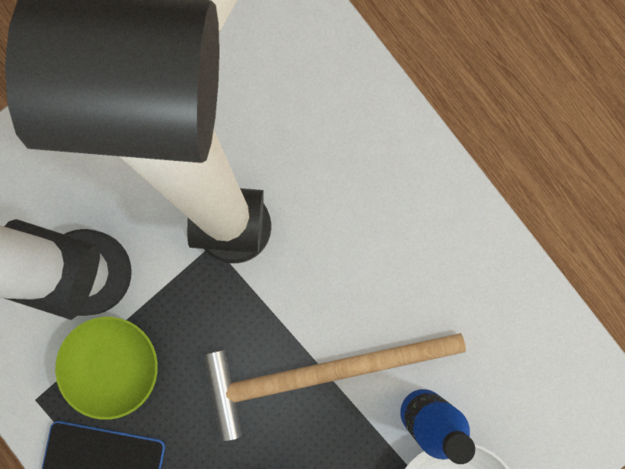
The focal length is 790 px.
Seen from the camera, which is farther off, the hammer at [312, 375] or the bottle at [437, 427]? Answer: hammer
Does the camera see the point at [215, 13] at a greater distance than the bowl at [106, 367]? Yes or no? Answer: No.
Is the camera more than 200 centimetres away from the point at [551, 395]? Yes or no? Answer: No.
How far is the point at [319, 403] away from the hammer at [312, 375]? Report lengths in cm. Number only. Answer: 4.7
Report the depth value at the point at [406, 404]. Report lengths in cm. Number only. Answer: 98.9
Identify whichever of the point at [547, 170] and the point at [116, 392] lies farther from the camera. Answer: point at [547, 170]
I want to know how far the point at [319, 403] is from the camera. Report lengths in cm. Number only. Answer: 101.7
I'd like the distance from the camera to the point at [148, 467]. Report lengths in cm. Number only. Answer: 100.0
